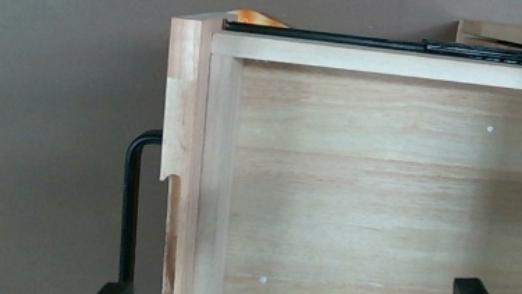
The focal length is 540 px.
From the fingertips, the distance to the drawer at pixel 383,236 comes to twenty-seven centimetres.
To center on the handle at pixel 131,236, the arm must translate left.
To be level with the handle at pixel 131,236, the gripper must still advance nineteen centimetres.
